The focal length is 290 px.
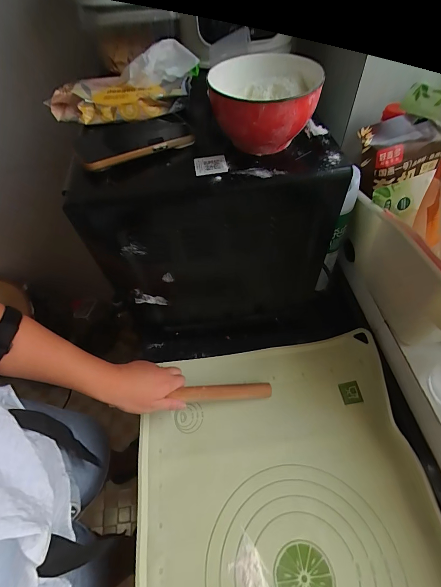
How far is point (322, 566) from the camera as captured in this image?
0.40 metres

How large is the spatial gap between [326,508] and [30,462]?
0.41 m

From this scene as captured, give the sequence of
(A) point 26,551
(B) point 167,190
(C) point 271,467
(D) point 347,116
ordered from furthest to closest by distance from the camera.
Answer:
1. (D) point 347,116
2. (C) point 271,467
3. (B) point 167,190
4. (A) point 26,551

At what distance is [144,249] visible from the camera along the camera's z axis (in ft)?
1.30

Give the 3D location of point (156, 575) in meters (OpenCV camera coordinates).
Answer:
(-0.089, 0.392, 0.408)

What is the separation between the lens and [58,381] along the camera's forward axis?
0.40m

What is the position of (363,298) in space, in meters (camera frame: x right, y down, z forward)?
(0.273, 0.009, 0.563)

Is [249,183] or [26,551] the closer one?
[26,551]

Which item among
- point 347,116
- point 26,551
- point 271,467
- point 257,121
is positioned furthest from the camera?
point 347,116

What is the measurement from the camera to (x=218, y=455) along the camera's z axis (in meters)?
0.49

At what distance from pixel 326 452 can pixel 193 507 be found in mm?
228

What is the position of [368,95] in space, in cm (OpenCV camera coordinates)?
(25.0, -33.5, 49.9)

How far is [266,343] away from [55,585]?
0.45 metres

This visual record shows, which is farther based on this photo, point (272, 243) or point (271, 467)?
point (271, 467)

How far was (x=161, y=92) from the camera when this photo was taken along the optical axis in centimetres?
44.2

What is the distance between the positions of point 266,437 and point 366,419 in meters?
0.17

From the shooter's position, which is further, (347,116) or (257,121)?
(347,116)

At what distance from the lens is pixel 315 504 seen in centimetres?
44.3

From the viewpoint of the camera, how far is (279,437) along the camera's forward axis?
1.658 feet

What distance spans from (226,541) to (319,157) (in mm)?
534

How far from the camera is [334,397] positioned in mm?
534

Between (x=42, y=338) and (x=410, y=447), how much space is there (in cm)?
56.8

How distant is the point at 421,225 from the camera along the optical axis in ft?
1.35
